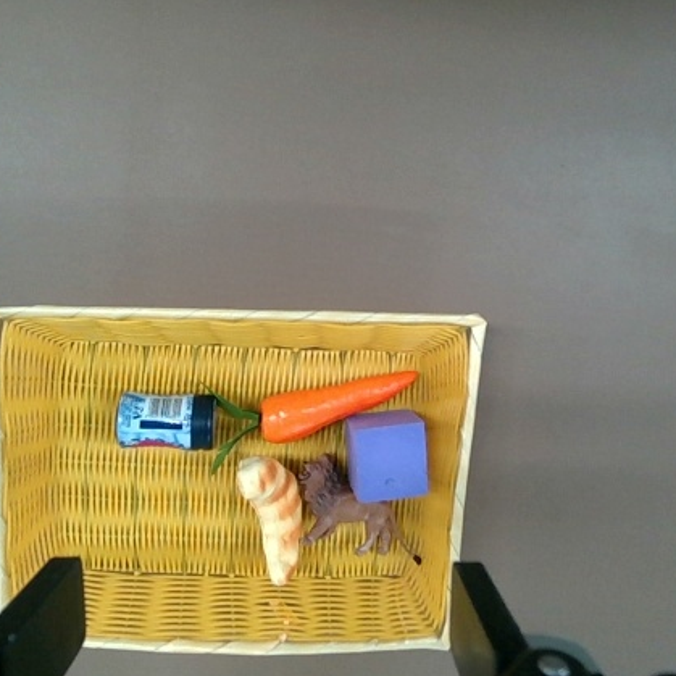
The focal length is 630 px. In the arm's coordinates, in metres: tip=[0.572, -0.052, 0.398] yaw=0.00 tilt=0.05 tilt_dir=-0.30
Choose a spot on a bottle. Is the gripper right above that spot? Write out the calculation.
Bottle: at (176, 421)
Going straight down, the gripper lands at: (276, 358)
Gap right in the image ≈ -0.082 m
Gap up in the image ≈ -0.044 m
Image right, in the arm's axes = (cos(yaw), sin(yaw)) = (cos(0.00), sin(0.00)) = (1.000, 0.000)
Image up, in the arm's axes = (-sin(yaw), cos(yaw)) = (0.000, 1.000)
Move = gap right × image right + gap up × image up = -0.082 × (1.000, 0.000) + (-0.044) × (0.000, 1.000) = (-0.082, -0.044) m
Goal = tip + move = (0.572, -0.052) + (-0.082, -0.044) = (0.490, -0.096) m
Length of the move = √((-0.082)² + (-0.044)²) = 0.093 m
Lined up (within 0.02 m)? 0.093 ≥ 0.02, so no
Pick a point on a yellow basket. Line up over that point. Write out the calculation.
Yellow basket: at (162, 531)
Going straight down, the gripper lands at: (276, 358)
Gap right in the image ≈ -0.108 m
Gap up in the image ≈ -0.158 m
Image right, in the arm's axes = (cos(yaw), sin(yaw)) = (cos(0.00), sin(0.00)) = (1.000, 0.000)
Image up, in the arm's axes = (-sin(yaw), cos(yaw)) = (0.000, 1.000)
Move = gap right × image right + gap up × image up = -0.108 × (1.000, 0.000) + (-0.158) × (0.000, 1.000) = (-0.108, -0.158) m
Goal = tip + move = (0.572, -0.052) + (-0.108, -0.158) = (0.464, -0.210) m
Length of the move = √((-0.108)² + (-0.158)²) = 0.191 m
Already lined up (within 0.02 m)? 0.191 ≥ 0.02, so no
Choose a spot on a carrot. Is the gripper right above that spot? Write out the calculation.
Carrot: at (291, 417)
Going straight down, the gripper lands at: (276, 358)
Gap right in the image ≈ 0.011 m
Gap up in the image ≈ -0.045 m
Image right, in the arm's axes = (cos(yaw), sin(yaw)) = (cos(0.00), sin(0.00)) = (1.000, 0.000)
Image up, in the arm's axes = (-sin(yaw), cos(yaw)) = (0.000, 1.000)
Move = gap right × image right + gap up × image up = 0.011 × (1.000, 0.000) + (-0.045) × (0.000, 1.000) = (0.011, -0.045) m
Goal = tip + move = (0.572, -0.052) + (0.011, -0.045) = (0.583, -0.097) m
Length of the move = √(0.011² + (-0.045)²) = 0.046 m
Lined up (within 0.02 m)? 0.046 ≥ 0.02, so no
